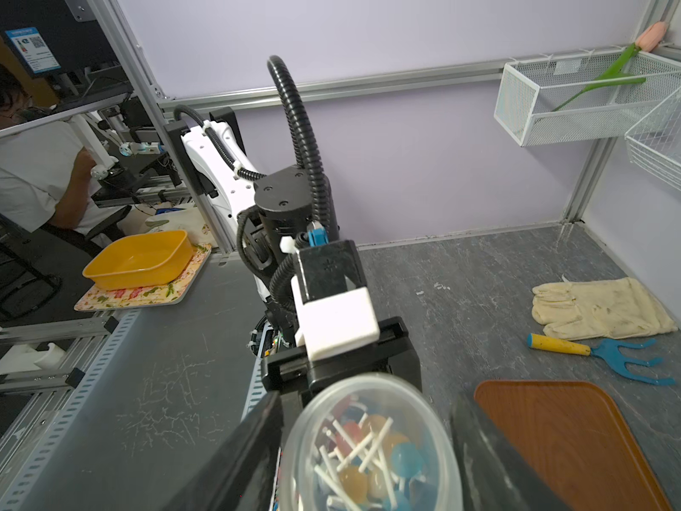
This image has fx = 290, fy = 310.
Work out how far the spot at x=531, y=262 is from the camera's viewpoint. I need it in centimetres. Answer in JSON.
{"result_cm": 67.2}
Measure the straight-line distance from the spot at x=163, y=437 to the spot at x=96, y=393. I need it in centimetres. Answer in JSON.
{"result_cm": 20.3}
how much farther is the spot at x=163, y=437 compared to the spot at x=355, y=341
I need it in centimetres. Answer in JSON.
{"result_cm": 41.4}
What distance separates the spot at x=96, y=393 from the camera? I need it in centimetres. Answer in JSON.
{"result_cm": 62.8}
